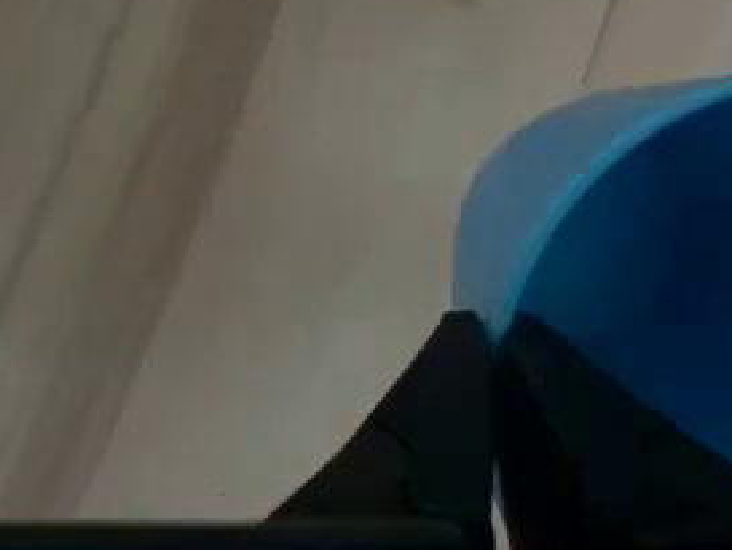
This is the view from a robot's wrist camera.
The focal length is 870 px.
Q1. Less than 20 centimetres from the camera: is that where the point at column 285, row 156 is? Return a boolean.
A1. false

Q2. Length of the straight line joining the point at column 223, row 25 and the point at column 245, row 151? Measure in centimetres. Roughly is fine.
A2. around 4 centimetres

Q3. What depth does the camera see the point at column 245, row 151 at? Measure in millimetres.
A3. around 303 millimetres

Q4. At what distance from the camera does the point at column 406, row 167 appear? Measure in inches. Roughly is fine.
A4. around 12 inches

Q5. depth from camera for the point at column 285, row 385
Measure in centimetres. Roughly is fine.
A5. around 31 centimetres

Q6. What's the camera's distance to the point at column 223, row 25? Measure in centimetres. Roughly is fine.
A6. around 30 centimetres

